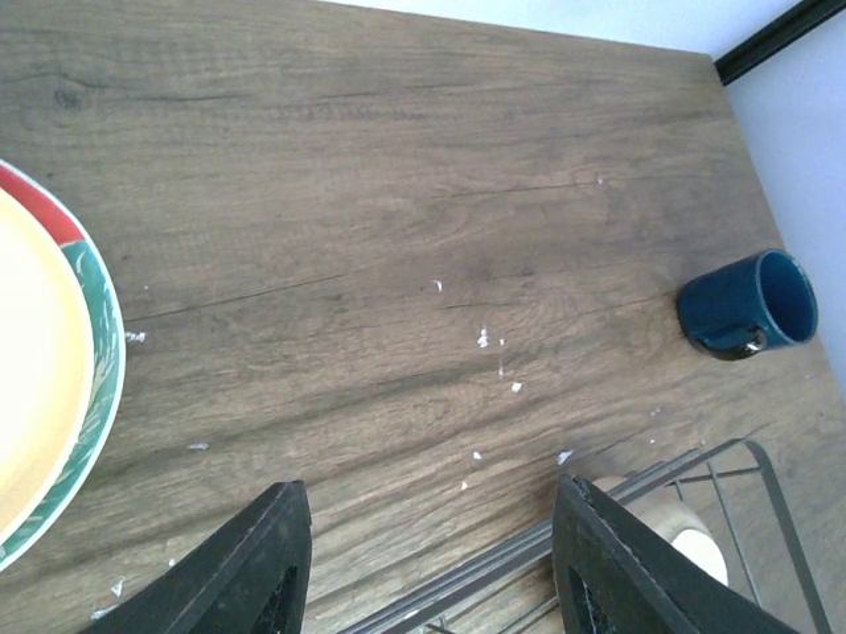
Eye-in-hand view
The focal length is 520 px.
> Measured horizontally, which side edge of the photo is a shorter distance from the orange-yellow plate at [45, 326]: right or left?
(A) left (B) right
A
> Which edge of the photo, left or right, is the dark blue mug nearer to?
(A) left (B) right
B
